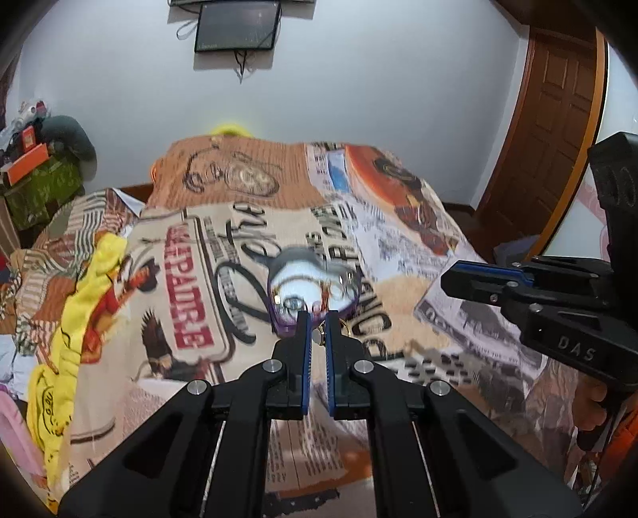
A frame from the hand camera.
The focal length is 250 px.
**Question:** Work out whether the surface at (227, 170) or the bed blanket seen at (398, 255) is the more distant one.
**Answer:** surface at (227, 170)

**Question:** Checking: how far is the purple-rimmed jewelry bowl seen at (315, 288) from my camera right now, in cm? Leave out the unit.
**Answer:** 25.7

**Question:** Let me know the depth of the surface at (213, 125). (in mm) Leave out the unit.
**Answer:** 1092

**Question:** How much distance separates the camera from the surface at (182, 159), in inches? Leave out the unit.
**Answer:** 18.2

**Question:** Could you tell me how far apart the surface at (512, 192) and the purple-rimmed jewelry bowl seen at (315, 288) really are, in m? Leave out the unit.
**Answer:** 2.080

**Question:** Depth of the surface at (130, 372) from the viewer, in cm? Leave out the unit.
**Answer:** 16.4

